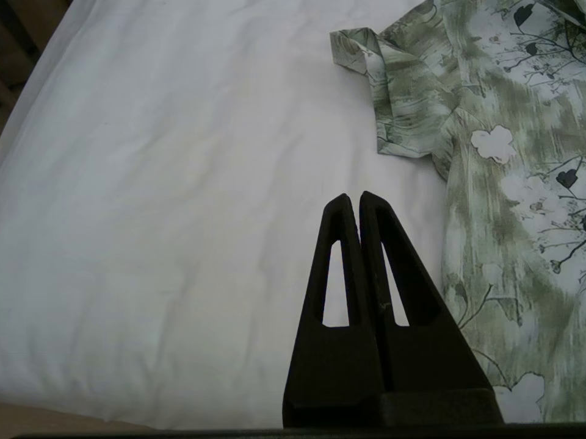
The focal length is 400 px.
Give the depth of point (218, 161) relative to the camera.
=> 35.7 centimetres.
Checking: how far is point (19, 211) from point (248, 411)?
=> 24.9 centimetres.
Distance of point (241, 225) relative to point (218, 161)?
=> 7.0 centimetres.
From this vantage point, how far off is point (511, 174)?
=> 32.5 centimetres.
